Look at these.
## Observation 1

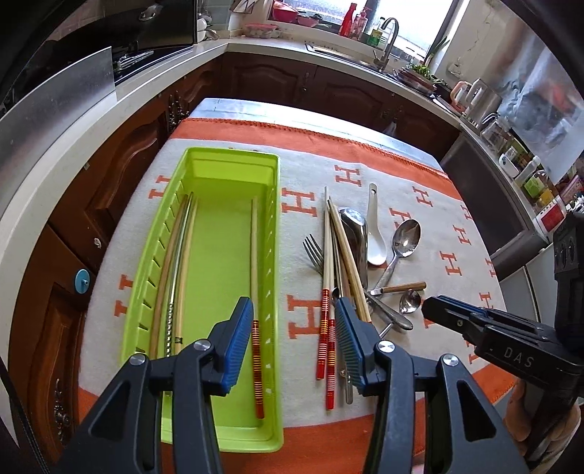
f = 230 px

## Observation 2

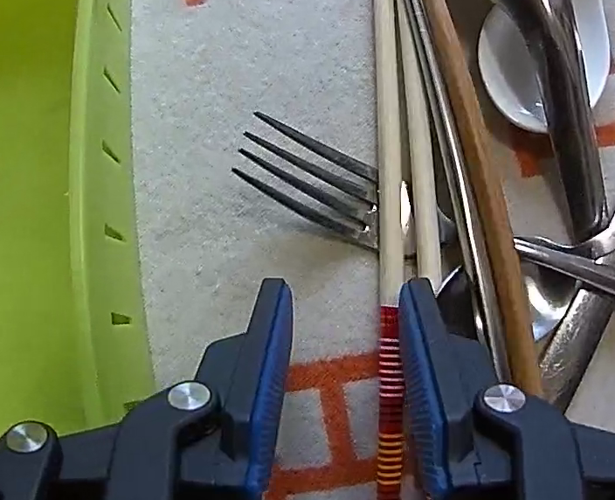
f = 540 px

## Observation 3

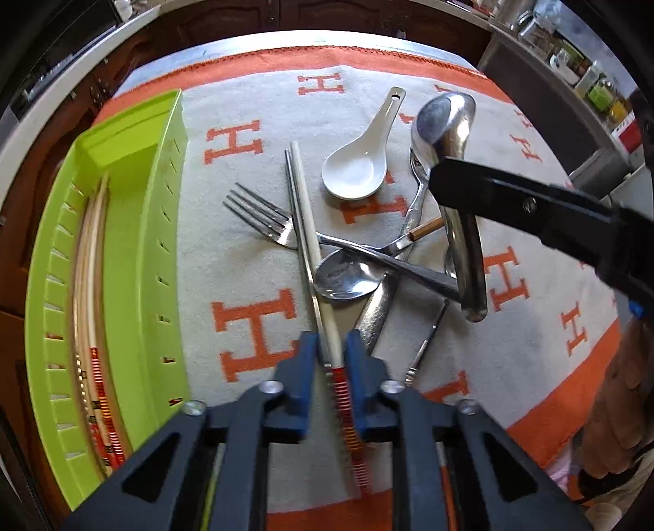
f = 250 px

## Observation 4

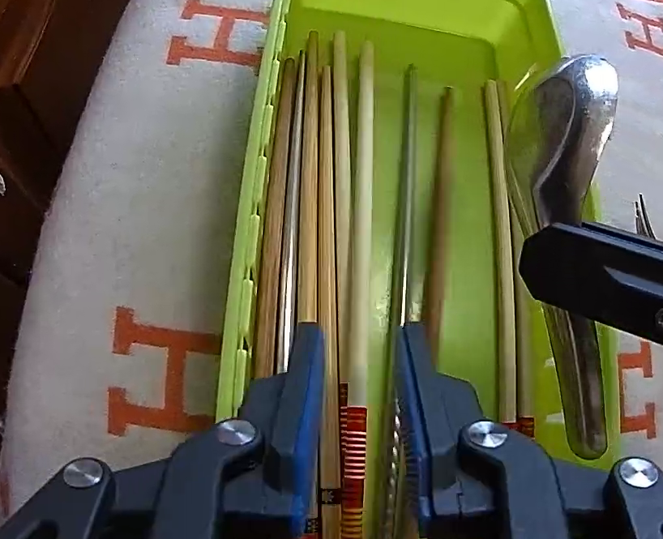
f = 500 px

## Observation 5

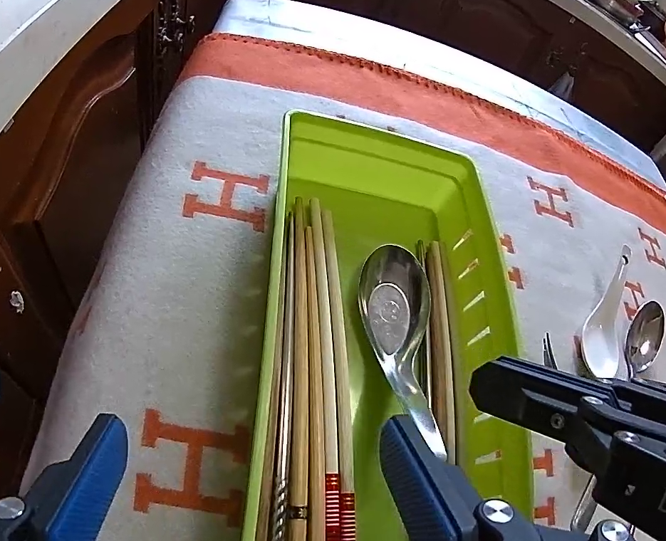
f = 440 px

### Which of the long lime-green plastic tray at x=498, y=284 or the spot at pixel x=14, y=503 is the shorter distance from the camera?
spot at pixel x=14, y=503

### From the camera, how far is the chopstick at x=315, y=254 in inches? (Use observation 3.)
5.4

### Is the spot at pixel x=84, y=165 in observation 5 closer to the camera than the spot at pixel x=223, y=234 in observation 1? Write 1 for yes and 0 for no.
0

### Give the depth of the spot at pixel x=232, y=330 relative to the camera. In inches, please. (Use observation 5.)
7.8

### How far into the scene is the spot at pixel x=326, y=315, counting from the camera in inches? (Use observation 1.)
8.3

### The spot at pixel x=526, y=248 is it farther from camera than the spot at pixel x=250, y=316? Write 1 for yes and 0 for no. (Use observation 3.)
1

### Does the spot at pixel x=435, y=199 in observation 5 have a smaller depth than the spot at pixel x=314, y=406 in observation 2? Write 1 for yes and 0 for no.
0

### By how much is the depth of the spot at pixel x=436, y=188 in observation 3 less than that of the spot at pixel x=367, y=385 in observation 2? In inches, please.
2.0

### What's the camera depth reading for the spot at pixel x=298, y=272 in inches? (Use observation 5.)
8.6

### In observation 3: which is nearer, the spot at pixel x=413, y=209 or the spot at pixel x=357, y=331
spot at pixel x=357, y=331

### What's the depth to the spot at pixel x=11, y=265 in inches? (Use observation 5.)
8.8

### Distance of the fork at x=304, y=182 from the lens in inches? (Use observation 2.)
5.6

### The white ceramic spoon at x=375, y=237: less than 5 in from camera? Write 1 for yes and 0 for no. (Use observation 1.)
0

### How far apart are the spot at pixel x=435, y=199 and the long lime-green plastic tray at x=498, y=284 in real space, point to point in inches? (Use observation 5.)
3.4

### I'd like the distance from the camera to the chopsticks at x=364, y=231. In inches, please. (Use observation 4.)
7.0

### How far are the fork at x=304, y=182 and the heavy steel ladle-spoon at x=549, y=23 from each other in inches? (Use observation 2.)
3.1

